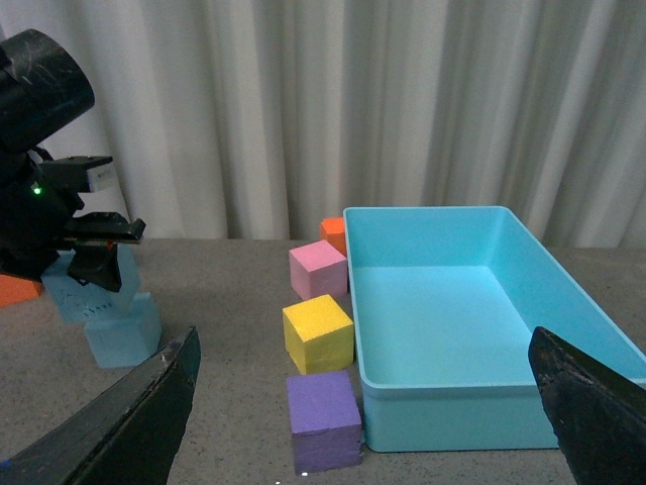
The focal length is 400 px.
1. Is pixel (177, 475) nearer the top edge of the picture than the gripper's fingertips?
no
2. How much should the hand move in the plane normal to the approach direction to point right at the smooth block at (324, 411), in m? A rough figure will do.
0.01m left and 0.22m down
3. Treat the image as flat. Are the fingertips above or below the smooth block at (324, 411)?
above
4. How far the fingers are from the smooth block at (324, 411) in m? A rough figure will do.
0.27m
